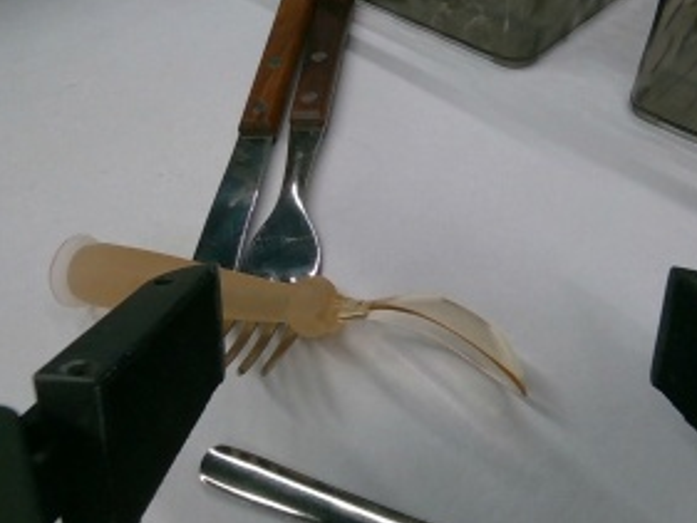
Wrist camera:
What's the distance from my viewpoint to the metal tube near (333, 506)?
Estimated at 11.9 cm.
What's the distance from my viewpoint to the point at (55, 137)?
Estimated at 21.8 cm.
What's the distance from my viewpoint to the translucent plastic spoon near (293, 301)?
Estimated at 13.3 cm.
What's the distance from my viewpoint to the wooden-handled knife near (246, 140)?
Estimated at 19.3 cm.
